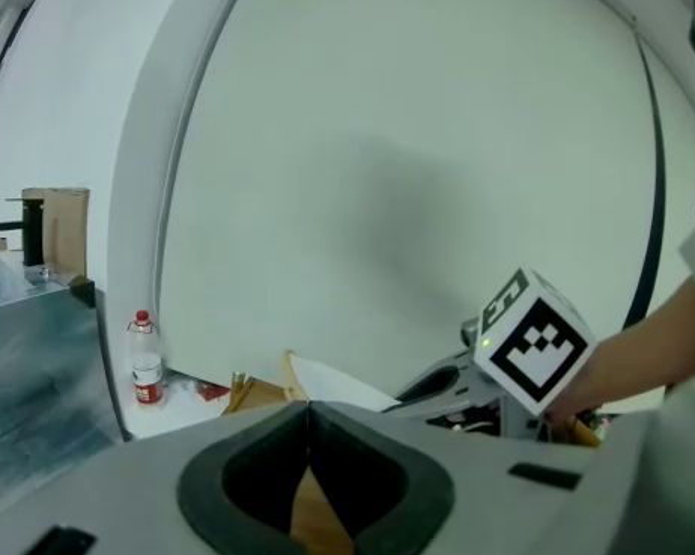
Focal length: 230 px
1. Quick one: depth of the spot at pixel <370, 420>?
3.4 inches
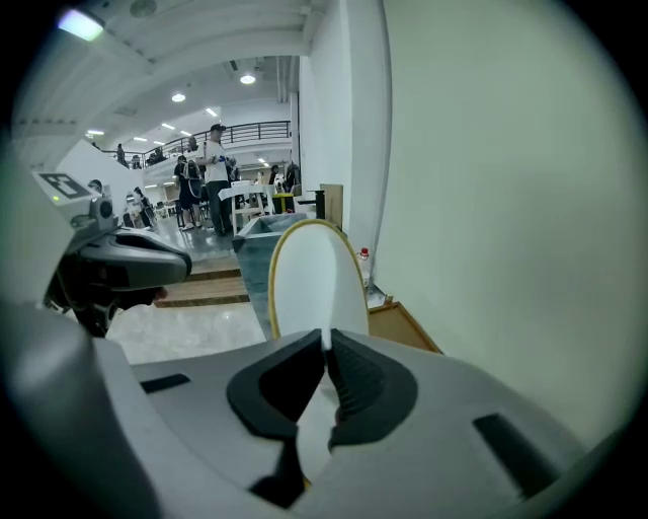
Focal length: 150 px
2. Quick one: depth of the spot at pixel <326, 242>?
5.9 inches
